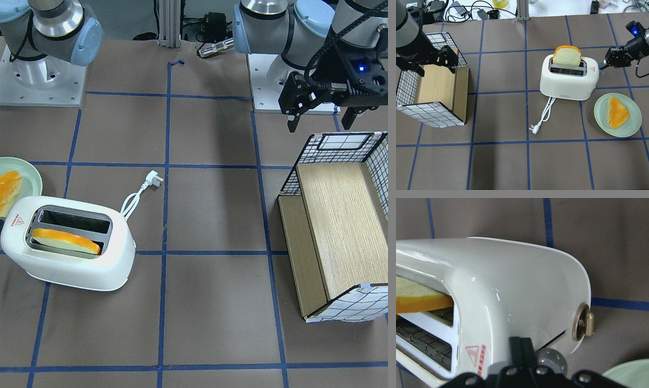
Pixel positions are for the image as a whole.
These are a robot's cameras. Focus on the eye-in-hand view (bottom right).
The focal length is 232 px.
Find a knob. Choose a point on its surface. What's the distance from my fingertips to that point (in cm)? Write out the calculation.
Where the fingertips would meet: pixel (520, 351), depth ≈ 16.0 cm
Knob: pixel (551, 358), depth ≈ 15.4 cm
Ahead = object depth - fingertip depth = 15.4 - 16.0 = -0.6 cm
Right of the fingertips ≈ 2.1 cm
Down from the fingertips ≈ 0.3 cm
Distance = √(ahead² + right² + down²) = √((-0.6)² + 2.1² + 0.3²) = 2.2 cm
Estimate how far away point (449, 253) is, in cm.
19.6
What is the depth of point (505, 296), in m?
0.162
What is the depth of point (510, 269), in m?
0.182
